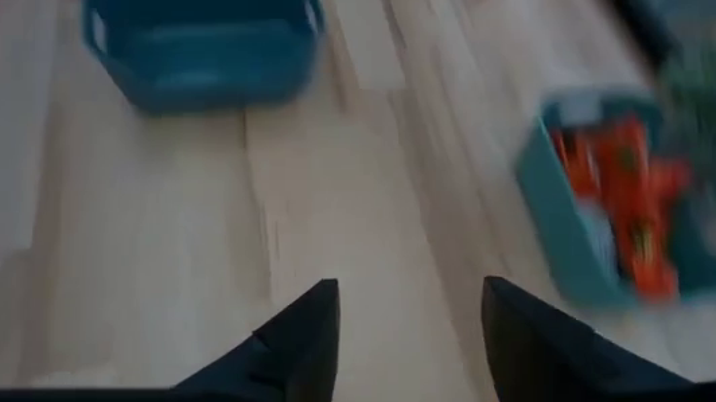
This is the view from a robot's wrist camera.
Q: Can you see if the blue tray at (201, 41) is left of the fingertips?
A: Yes.
Q: how far do I still have to push forward to be even with the blue tray at (201, 41)
Roughly is fine. Answer in a sentence.
A: Moving straight along its axis, the tool tip reaches the level of the blue tray at (201, 41) after 29 cm.
